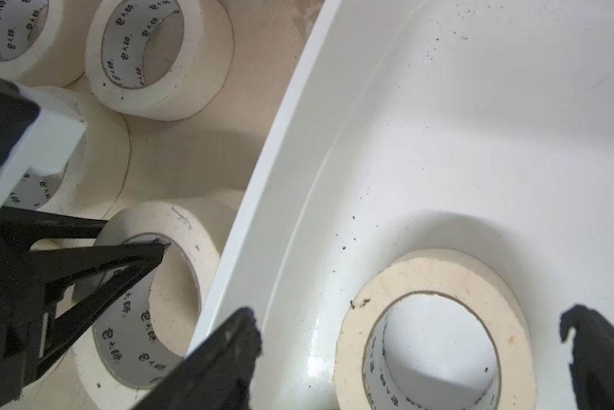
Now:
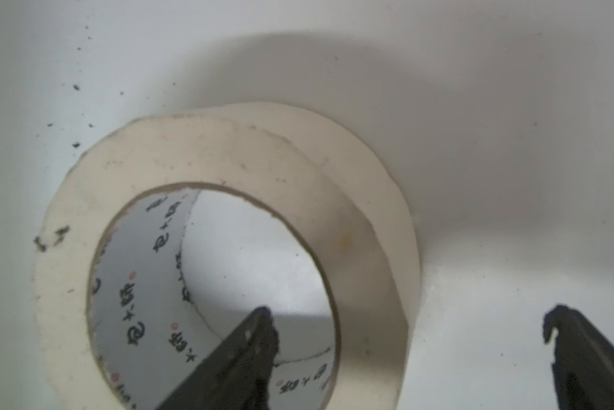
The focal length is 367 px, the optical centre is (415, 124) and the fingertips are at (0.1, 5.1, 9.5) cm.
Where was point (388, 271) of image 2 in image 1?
[529, 363]
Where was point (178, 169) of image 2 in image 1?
[435, 284]
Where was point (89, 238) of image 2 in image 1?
[379, 308]
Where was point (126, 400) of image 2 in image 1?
[371, 403]
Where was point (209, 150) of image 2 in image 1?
[453, 279]
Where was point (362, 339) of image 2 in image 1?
[512, 395]
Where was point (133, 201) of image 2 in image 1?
[407, 295]
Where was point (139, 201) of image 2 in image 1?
[409, 296]
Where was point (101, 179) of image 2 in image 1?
[393, 279]
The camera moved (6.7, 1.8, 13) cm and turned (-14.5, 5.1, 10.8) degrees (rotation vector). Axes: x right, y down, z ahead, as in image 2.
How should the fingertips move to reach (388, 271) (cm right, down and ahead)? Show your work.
In image 1: (529, 363)
Lens distortion: small
Corrected for the turn = (529, 363) rotated by (14.5, -5.1, -10.8) degrees = (513, 225)
Disparity in x = 513 - 388 = 125 px
Pixels from centre = 513 - 415 = 98 px
Depth = (focal length * move right - pixels from centre * move ahead) / disparity = (367 * 6.7 - 98 * 13) / 125 = (2458.9 - 1274) / 125 = 1184.9 / 125 = 9.5 cm
Right of the camera ≈ -0.7 cm
Down from the camera ≈ 3.6 cm
Offset = (right, down, depth) - fingertips = (-0.7, 3.6, 9.5) - (0.1, 5.1, 9.5) = (-0.8, -1.5, 0.0) cm
Between the fingers? maybe
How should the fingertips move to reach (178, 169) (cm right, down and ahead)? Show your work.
In image 1: (435, 284)
Lens distortion: small
Corrected for the turn = (435, 284) rotated by (14.5, -5.1, -10.8) degrees = (421, 180)
Disparity in x = 421 - 178 = 243 px
Pixels from centre = 421 - 415 = 6 px
Depth = (focal length * move right - pixels from centre * move ahead) / disparity = (367 * 6.7 - 6 * 13) / 243 = (2458.9 - 78) / 243 = 2380.9 / 243 = 9.8 cm
Right of the camera = (x - centre x) * depth / focal length = (178 - 415) * 9.8 / 367 = -6.3 cm
Down from the camera = (y - centre y) * depth / focal length = (169 - 124) * 9.8 / 367 = 1.2 cm
Offset = (right, down, depth) - fingertips = (-6.3, 1.2, 9.8) - (0.1, 5.1, 9.5) = (-6.4, -3.9, 0.3) cm
Between the fingers? no
